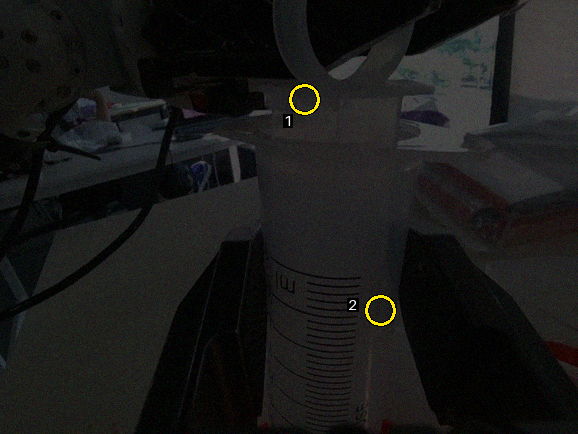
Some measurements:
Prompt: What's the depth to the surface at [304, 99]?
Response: 70mm

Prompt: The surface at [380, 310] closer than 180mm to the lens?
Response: yes

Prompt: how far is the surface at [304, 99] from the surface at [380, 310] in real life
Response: 51mm

